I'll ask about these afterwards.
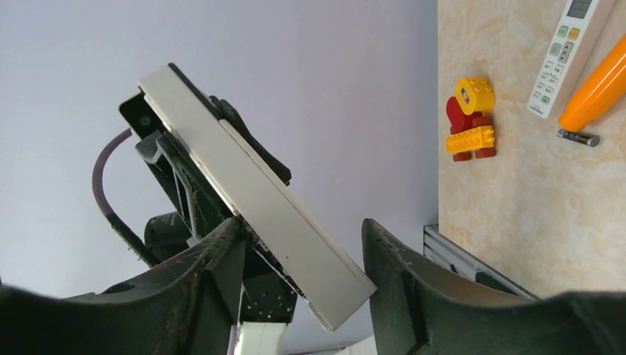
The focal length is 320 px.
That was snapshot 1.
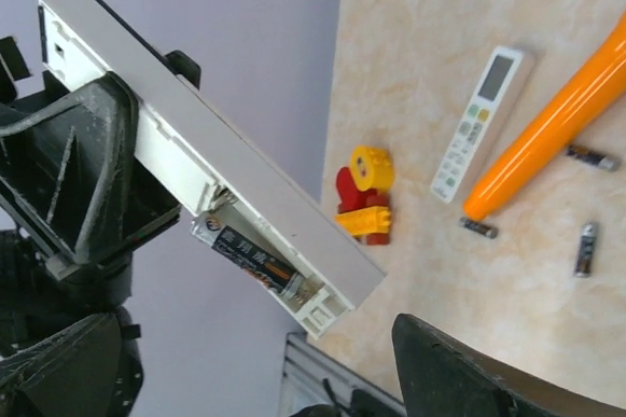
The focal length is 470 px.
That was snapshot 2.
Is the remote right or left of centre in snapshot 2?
right
